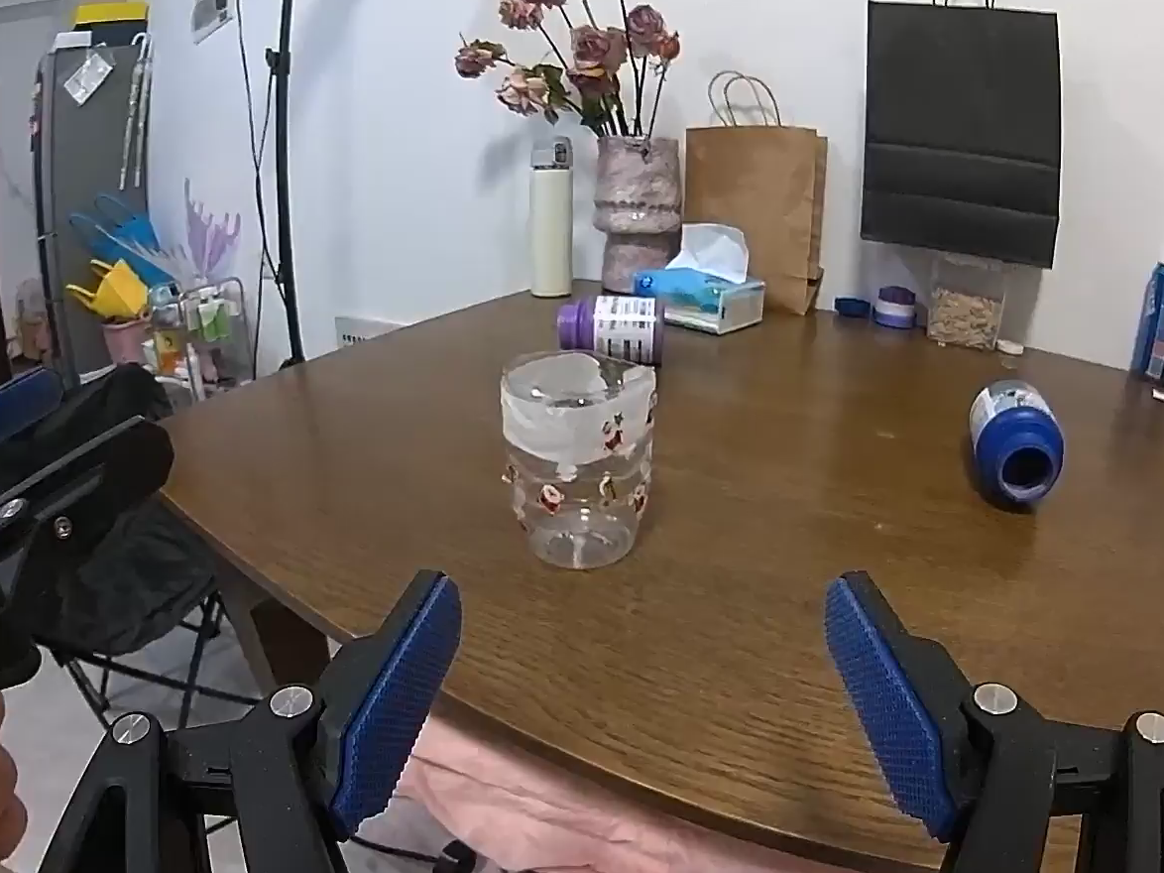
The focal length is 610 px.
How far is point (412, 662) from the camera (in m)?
0.086
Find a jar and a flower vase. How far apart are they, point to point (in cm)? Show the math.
Jar: at (578, 414), depth ≈ 24.8 cm
Flower vase: at (639, 172), depth ≈ 82.0 cm
Offset in the image plane ≈ 34.5 cm
Depth offset = 82.0 - 24.8 = 57.2 cm
Straight-line distance = √(offset in the image plane² + depth offset²) = √(34.5² + 57.2²) = 66.8 cm
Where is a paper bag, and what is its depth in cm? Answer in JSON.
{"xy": [749, 177], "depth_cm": 80.9}
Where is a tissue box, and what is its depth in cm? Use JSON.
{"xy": [738, 302], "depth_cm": 70.1}
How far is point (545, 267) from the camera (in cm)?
85.9
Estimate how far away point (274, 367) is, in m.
1.646
